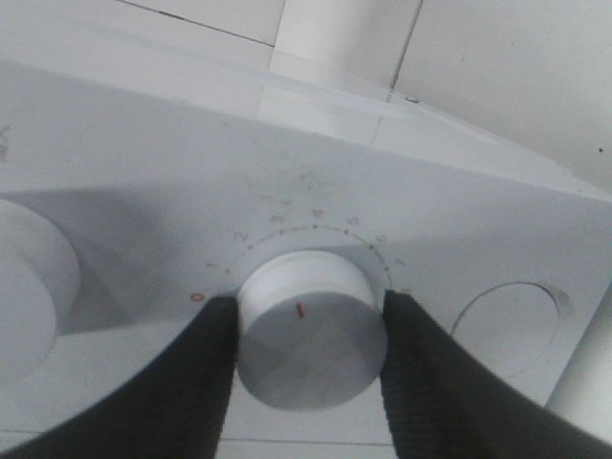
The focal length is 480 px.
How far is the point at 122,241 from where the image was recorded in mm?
110

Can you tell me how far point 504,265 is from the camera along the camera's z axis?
0.439 ft

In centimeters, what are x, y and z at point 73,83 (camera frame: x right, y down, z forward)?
(-4.6, -2.5, 9.6)

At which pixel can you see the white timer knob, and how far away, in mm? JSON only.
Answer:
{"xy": [308, 335], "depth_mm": 107}

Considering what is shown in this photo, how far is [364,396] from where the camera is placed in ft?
0.470

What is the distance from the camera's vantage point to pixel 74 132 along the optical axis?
3.92 inches

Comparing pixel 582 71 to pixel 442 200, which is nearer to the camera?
pixel 442 200

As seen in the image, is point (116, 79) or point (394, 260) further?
point (394, 260)

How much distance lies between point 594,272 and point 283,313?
0.097m

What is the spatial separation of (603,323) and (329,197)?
0.115m

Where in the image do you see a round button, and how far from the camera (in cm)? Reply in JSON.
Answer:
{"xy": [507, 331], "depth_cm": 14.4}

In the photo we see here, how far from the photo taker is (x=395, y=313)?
0.107 m

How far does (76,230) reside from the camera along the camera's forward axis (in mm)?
107

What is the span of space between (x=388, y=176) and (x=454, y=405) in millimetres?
58

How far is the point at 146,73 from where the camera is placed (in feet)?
0.388

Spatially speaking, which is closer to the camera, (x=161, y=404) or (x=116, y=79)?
(x=161, y=404)

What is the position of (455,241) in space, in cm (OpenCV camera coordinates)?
(4.0, 0.8, 12.8)

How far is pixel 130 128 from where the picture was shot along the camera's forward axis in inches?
3.99

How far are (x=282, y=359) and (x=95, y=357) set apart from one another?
0.163 ft
